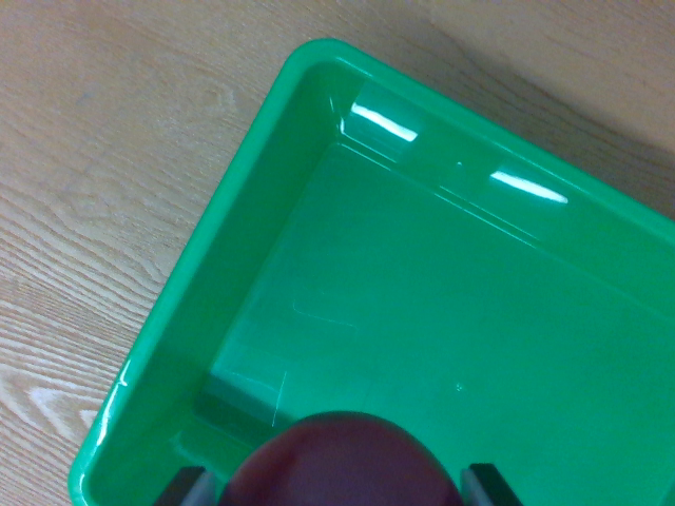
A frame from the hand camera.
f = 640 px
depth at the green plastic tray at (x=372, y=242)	46.8 cm.
